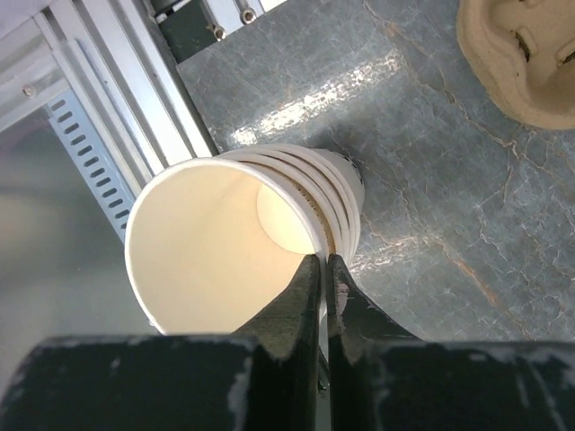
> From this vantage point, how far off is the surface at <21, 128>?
About 0.383 m from the camera.
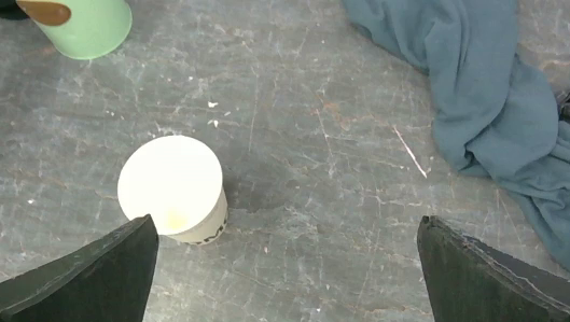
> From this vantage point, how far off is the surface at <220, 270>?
About 0.473 m from the camera.
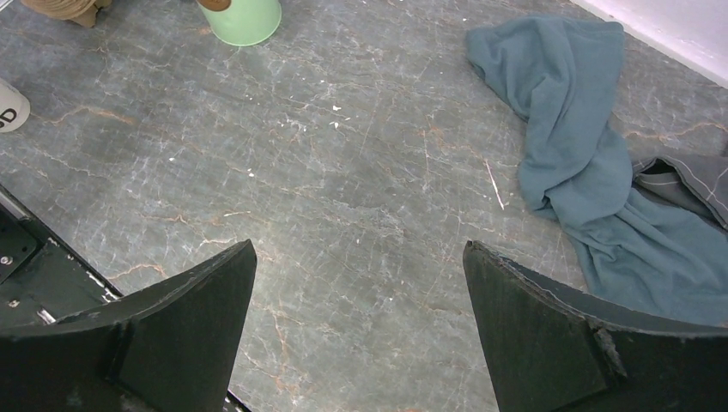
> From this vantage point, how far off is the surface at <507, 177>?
About 0.477 m from the camera.
